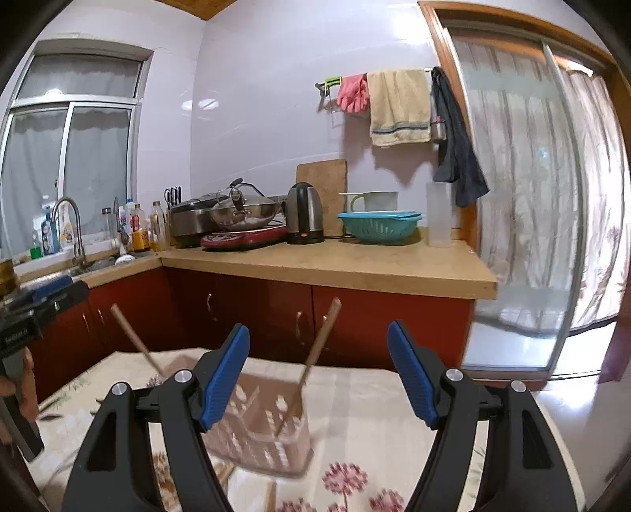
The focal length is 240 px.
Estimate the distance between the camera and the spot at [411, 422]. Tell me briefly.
About 31 centimetres.
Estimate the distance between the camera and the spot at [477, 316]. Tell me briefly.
About 108 centimetres.
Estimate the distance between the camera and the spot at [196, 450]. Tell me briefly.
About 5 centimetres.
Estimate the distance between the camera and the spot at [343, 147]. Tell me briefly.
About 101 centimetres.
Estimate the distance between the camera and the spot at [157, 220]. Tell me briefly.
About 104 centimetres.
